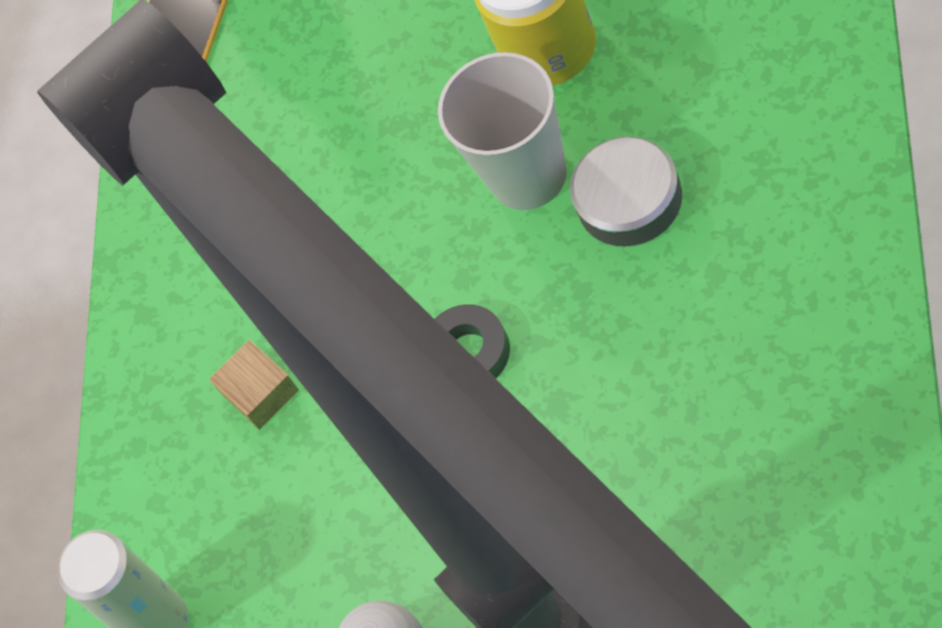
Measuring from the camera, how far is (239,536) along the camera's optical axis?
173.9 centimetres

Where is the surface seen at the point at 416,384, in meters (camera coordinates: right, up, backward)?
(-0.024, -0.031, -0.986)

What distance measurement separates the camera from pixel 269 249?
102.2 centimetres

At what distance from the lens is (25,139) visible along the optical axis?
9.636 ft

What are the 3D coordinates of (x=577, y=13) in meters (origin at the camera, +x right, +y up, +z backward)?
(0.085, 0.240, -1.795)

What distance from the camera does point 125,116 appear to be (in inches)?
41.66

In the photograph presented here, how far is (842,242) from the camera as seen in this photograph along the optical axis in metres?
1.72

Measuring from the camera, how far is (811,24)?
71.50 inches

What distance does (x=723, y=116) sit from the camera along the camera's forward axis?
179.8cm

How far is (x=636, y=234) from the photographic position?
68.70 inches

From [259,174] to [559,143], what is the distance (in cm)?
74.4

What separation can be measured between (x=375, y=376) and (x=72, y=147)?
1.99 m

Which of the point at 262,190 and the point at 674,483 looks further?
the point at 674,483

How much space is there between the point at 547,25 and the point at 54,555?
1.16m

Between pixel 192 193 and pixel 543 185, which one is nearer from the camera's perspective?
pixel 192 193

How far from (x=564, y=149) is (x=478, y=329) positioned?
178mm

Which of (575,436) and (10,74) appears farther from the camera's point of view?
(10,74)
